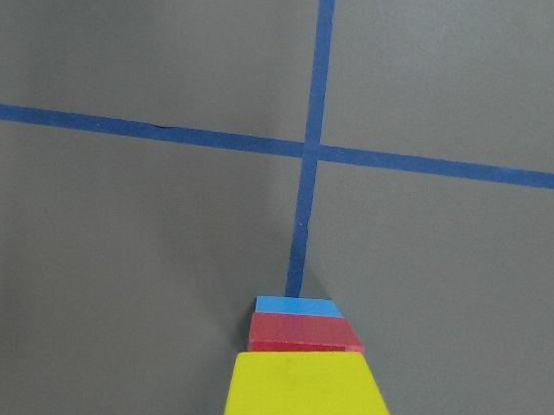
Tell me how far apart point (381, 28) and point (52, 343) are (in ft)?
0.958

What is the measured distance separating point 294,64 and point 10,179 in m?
0.196

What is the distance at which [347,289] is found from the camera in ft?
0.975

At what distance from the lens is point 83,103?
291 millimetres

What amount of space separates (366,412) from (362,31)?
0.230 metres

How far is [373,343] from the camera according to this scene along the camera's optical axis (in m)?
0.298

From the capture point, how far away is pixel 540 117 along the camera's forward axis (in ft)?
0.975

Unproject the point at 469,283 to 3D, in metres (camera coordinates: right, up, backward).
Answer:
(0.124, -0.049, -0.299)

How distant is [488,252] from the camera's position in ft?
0.979

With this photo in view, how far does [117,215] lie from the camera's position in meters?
0.293

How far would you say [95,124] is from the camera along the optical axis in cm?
29.2

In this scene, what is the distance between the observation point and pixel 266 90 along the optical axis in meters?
0.293

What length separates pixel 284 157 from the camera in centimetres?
29.5

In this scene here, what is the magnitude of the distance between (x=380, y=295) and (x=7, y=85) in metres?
0.274

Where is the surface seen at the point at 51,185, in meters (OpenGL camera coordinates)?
(-0.144, 0.014, -0.292)

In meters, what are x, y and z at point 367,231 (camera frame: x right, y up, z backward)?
(0.058, -0.015, -0.297)

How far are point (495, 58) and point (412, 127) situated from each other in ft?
0.226

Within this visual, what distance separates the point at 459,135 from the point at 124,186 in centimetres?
21.7
